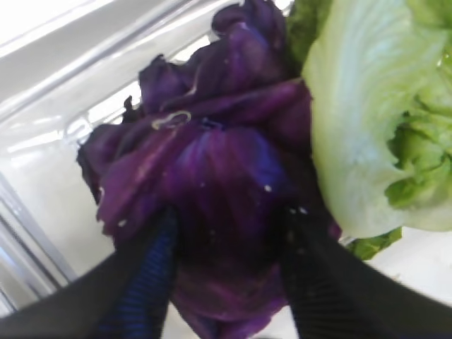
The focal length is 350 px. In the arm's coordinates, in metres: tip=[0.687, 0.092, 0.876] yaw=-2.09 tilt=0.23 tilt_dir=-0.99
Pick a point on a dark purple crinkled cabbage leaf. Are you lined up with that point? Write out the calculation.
Dark purple crinkled cabbage leaf: at (212, 183)
Going straight down, the gripper lands at: (229, 233)
Offset right in the image ~ -0.007 m
Offset up in the image ~ 0.022 m
Image right, in the arm's axes = (cos(yaw), sin(yaw)) = (cos(-2.09), sin(-2.09)) = (-0.496, -0.868)
Image up, in the arm's axes = (-sin(yaw), cos(yaw)) = (0.868, -0.496)
Move = offset right * image right + offset up * image up = -0.007 * (-0.496, -0.868) + 0.022 * (0.868, -0.496) = (0.023, -0.005) m
New position = tip + move = (0.687, 0.092) + (0.023, -0.005) = (0.710, 0.087) m
Length of the move = sqrt(0.023**2 + (-0.005)**2) = 0.024 m
Lined up (within 0.02 m)? 0.024 >= 0.02, so no
